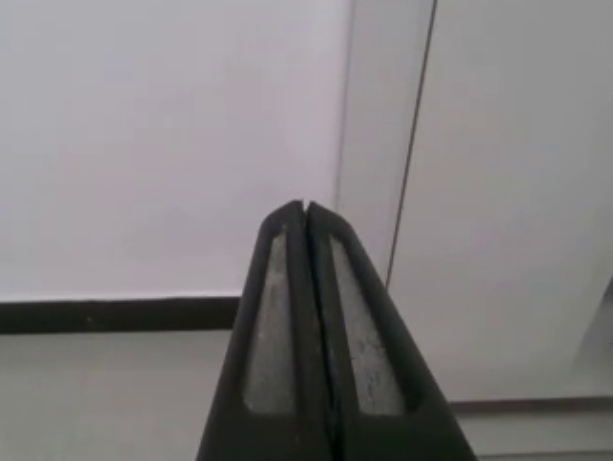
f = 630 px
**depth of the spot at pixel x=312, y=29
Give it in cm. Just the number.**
70.2

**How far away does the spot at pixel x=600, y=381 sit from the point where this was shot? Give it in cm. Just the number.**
77.9

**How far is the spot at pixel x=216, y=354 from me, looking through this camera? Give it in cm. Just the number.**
88.2

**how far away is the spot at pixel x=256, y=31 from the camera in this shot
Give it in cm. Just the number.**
69.5

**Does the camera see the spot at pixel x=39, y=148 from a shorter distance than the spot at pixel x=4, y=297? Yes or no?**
Yes.

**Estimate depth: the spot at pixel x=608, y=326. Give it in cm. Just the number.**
83.7

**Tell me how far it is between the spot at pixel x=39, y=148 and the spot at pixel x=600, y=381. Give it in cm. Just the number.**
73.8

